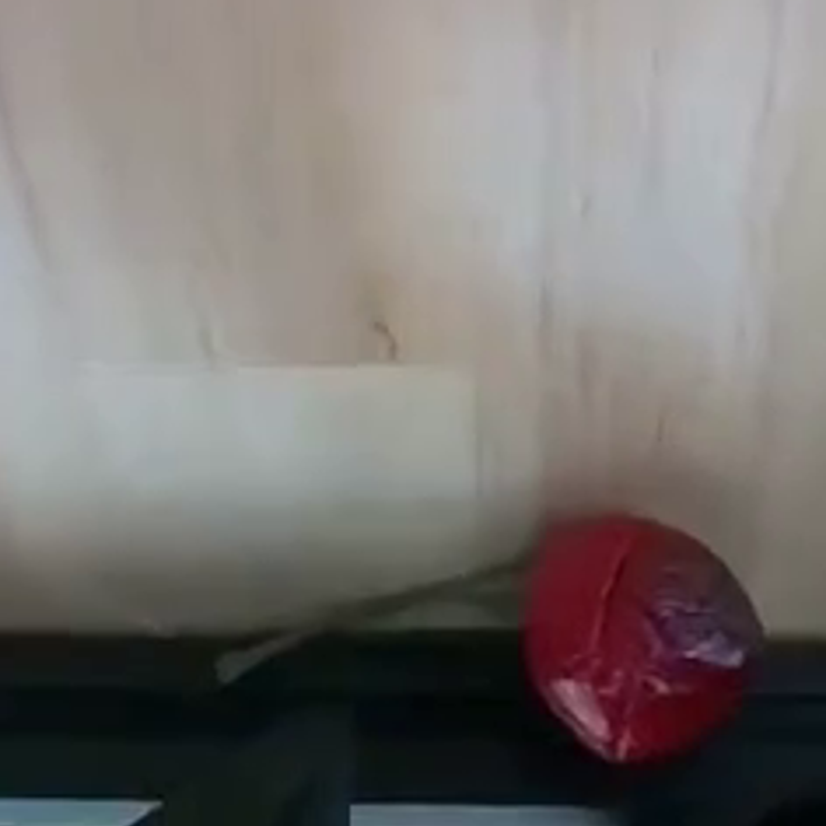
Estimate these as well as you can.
The red berry has a width of 0.021 metres.
